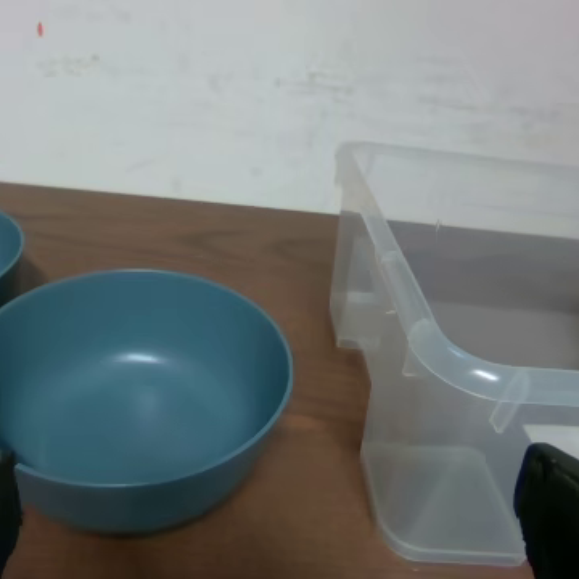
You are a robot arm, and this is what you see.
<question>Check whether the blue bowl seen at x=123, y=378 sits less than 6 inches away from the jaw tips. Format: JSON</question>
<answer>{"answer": false}</answer>
